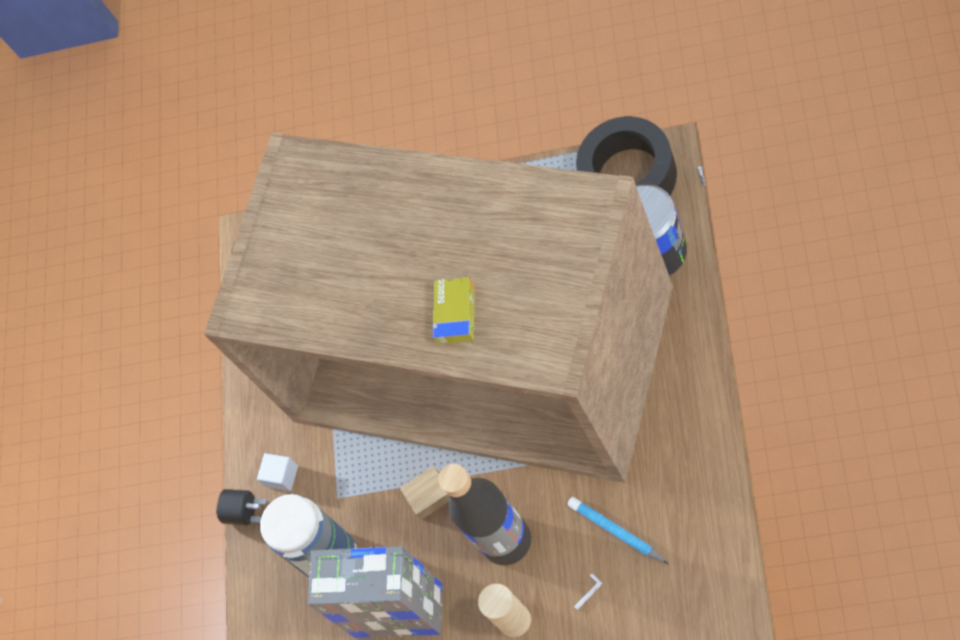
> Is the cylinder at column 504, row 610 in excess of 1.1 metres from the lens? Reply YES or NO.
YES
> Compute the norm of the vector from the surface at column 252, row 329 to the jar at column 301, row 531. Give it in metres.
0.23 metres
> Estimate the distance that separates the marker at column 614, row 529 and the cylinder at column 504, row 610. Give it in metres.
0.17 metres
